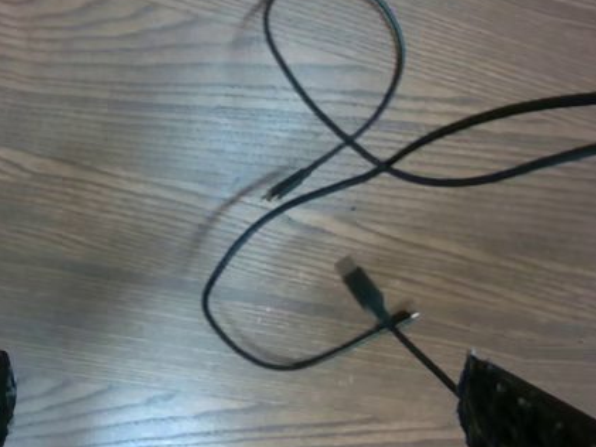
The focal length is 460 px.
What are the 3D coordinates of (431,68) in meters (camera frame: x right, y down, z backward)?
(0.107, -0.126, -0.385)

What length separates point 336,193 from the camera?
37.5cm

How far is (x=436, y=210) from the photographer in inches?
15.90

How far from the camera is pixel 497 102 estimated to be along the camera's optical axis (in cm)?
40.8

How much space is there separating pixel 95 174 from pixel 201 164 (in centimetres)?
7.7

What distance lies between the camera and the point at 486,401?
0.091 m

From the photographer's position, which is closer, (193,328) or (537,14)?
(193,328)

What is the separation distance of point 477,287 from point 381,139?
0.161m

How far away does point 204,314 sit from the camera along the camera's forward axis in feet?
1.165

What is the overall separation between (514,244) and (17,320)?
0.416 metres

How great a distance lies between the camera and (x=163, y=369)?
352mm

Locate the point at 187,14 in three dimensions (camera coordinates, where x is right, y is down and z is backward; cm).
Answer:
(-8.0, -15.1, -32.3)

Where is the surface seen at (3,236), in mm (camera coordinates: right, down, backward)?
(-209, 10, -304)

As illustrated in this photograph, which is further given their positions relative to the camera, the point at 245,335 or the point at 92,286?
the point at 245,335

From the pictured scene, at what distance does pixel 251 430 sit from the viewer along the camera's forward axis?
0.381 meters

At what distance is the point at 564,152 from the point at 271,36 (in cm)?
28.2

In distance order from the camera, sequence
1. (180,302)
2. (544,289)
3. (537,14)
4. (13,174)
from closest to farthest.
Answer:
1. (13,174)
2. (180,302)
3. (537,14)
4. (544,289)

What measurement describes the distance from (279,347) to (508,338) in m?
0.217

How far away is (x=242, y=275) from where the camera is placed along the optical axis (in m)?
0.360

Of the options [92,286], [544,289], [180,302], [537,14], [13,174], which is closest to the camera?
[13,174]

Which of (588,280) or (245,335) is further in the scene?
(588,280)

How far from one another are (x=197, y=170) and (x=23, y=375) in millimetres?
201

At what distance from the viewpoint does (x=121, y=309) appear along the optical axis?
1.101 ft
